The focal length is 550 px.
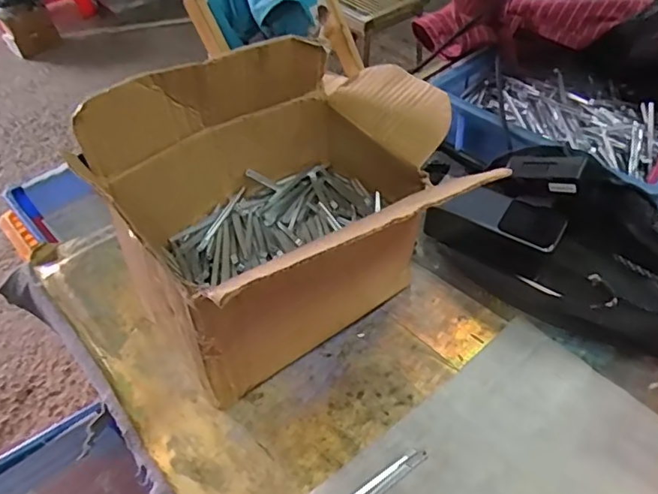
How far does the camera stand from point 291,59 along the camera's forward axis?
455 millimetres

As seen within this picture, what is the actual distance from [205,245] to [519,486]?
309 millimetres

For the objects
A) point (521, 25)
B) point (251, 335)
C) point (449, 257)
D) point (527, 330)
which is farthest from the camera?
point (521, 25)

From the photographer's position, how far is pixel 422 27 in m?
0.718

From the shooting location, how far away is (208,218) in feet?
1.613

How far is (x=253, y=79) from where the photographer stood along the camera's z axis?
1.478 ft

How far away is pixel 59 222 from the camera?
101.8cm

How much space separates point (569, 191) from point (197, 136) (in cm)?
34.6

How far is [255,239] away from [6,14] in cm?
125.8

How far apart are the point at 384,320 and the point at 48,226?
73.5 cm

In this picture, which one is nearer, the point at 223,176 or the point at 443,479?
the point at 443,479

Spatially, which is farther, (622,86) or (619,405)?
(622,86)

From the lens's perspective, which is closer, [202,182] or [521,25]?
[202,182]

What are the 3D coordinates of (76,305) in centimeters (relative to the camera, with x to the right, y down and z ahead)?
(-24.4, 5.6, 53.9)

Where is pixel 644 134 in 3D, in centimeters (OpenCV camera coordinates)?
(32.8, -11.7, 56.8)

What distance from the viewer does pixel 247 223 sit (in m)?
0.495

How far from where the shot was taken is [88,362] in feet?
1.656

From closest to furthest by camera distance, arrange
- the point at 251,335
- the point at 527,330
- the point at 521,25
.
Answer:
the point at 251,335
the point at 527,330
the point at 521,25

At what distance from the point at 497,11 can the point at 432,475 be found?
0.516m

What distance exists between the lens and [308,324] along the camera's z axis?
0.446m

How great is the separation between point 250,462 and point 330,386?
0.091m

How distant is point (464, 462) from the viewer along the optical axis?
417mm

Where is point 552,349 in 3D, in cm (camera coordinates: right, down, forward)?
(19.6, 9.0, 48.1)
